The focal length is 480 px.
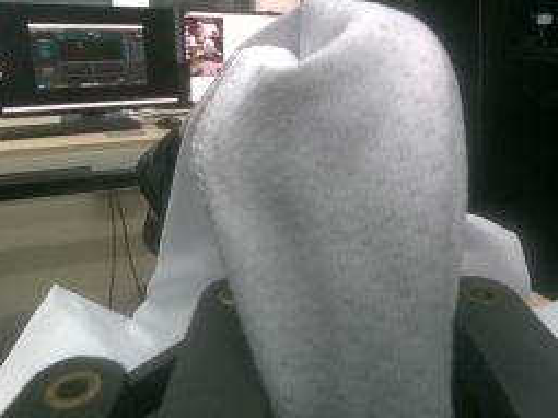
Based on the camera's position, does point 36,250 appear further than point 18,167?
Yes

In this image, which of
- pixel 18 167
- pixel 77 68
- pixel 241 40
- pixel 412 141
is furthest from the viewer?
pixel 241 40

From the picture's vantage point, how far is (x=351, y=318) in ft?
0.218

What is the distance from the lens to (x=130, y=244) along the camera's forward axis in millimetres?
1520

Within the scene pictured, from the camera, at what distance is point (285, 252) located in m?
0.068

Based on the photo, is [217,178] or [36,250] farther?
[36,250]

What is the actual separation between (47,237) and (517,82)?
1534 millimetres

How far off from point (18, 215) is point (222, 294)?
144.7 centimetres

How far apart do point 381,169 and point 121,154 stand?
1.393 m

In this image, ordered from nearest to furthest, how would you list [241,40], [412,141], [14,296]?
[412,141] → [14,296] → [241,40]

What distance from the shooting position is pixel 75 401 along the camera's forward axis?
6.2cm

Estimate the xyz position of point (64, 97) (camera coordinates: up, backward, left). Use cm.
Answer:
(37.6, -159.1, 72.1)

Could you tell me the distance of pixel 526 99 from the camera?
1.498m

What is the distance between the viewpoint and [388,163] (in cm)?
6.3

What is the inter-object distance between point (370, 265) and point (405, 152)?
16mm

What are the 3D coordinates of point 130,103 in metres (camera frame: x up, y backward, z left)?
(0.380, -1.707, 0.536)

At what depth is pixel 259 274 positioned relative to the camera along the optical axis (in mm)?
69

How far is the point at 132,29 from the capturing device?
164.5 cm

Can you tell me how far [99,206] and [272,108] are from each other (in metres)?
1.479

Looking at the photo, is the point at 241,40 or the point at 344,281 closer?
the point at 344,281

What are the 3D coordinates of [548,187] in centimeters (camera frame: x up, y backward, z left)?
(6.8, -144.2, -83.0)

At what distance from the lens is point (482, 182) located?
1.593 metres
